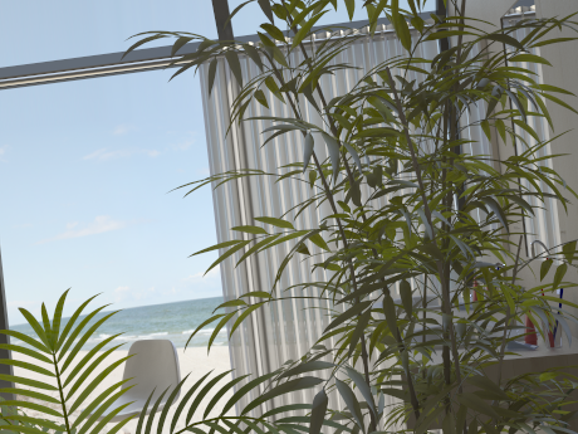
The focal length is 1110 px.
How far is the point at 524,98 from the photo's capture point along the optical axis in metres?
2.11

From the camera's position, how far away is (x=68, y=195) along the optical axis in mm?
15898

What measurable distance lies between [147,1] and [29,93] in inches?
85.6

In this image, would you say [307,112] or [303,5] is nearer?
[303,5]

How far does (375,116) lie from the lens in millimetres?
1897

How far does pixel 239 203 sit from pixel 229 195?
0.09 m

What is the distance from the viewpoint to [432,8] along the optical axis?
51.1ft

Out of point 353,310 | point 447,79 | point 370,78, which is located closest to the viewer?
point 353,310

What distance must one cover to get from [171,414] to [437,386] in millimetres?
14278

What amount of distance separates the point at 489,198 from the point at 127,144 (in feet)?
47.1

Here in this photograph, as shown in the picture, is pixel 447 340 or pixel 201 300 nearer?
pixel 447 340

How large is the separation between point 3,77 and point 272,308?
187cm

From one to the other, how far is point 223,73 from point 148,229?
34.7 ft

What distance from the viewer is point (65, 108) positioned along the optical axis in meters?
15.9

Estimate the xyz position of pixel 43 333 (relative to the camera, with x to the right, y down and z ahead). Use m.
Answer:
(-0.41, 0.20, 1.83)

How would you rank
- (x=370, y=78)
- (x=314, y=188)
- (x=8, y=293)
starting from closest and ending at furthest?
1. (x=370, y=78)
2. (x=314, y=188)
3. (x=8, y=293)

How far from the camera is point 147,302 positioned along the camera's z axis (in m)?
16.0

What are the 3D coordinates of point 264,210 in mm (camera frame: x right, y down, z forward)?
(-127, -32, 5631)

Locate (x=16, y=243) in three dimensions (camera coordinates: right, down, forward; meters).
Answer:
(-3.91, 0.38, 15.72)

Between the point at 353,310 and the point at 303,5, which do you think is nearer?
the point at 353,310

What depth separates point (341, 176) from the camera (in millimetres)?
5596

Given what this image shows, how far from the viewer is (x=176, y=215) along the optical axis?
16058 mm

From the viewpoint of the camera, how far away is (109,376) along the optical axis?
629 inches
